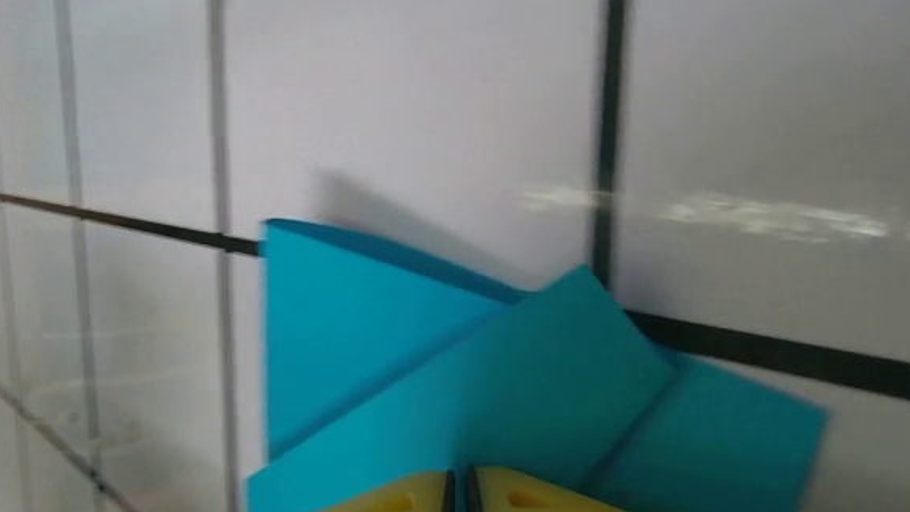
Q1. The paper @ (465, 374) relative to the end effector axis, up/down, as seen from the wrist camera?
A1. Up: 19mm.

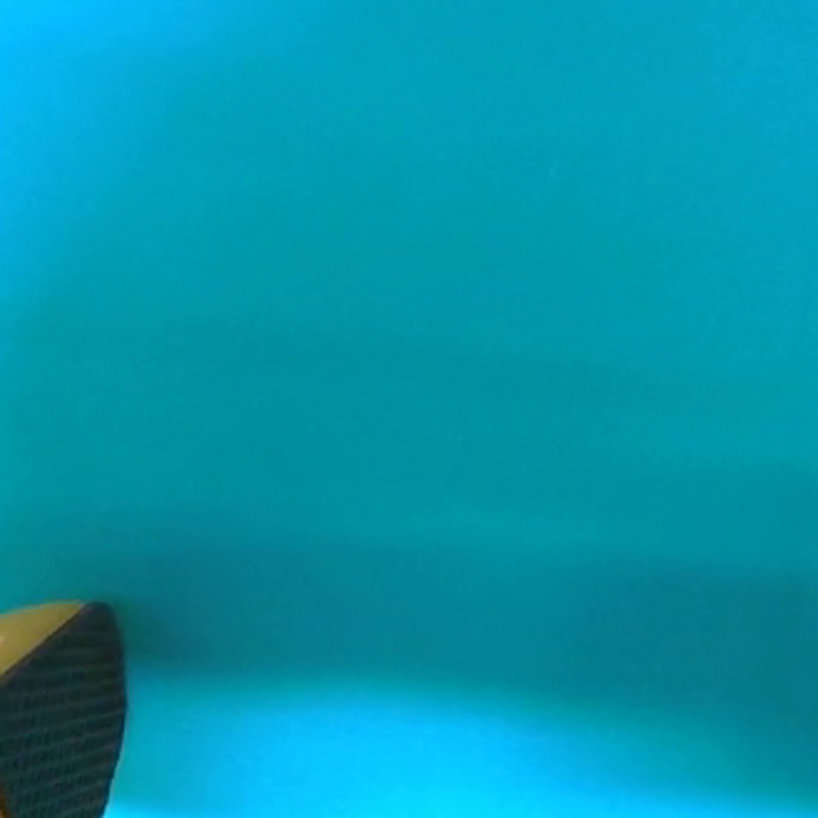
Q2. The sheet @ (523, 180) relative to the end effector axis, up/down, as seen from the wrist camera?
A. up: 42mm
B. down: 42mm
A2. A.

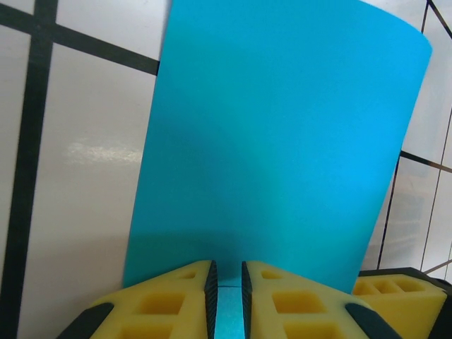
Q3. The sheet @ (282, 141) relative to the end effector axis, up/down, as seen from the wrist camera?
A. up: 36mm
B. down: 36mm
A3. A.

